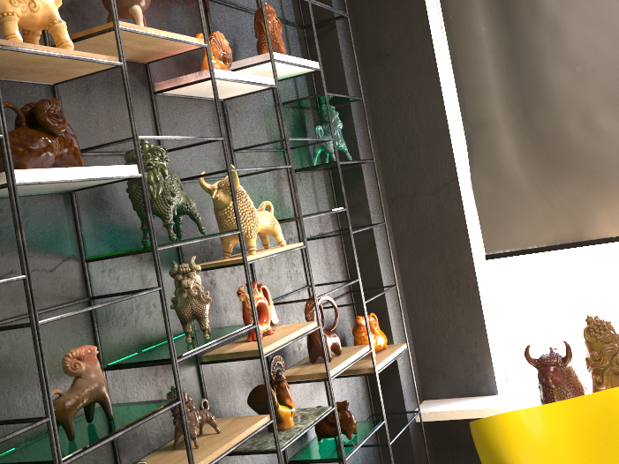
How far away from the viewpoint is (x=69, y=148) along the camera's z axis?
2.18m

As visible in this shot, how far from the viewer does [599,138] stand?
12.9 feet

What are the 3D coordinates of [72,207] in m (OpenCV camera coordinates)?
(-0.73, -0.08, 2.45)

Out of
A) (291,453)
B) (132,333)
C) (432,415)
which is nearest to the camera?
(132,333)

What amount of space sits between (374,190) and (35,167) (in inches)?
97.9

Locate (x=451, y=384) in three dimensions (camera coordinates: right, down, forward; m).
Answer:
(0.80, 0.85, 4.42)

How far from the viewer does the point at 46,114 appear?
2118 millimetres

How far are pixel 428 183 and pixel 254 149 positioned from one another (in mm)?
1242

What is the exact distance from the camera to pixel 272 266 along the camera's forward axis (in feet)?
11.6

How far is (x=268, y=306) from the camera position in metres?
3.13

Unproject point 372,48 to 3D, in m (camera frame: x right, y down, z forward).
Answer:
(0.36, -1.06, 4.40)

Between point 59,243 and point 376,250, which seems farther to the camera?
point 376,250

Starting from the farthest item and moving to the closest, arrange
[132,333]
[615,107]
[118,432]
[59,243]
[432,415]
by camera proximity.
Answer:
[432,415], [615,107], [132,333], [59,243], [118,432]

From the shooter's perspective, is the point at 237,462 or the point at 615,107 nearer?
the point at 237,462

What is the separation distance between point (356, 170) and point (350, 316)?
0.78 metres

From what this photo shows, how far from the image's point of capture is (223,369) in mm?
3068

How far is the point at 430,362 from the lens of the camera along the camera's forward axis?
4.46m

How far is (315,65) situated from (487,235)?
4.55 feet

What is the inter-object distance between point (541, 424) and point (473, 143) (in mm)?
1774

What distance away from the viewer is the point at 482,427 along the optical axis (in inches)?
115

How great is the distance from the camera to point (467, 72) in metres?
4.19

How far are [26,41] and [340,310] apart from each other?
2308 millimetres
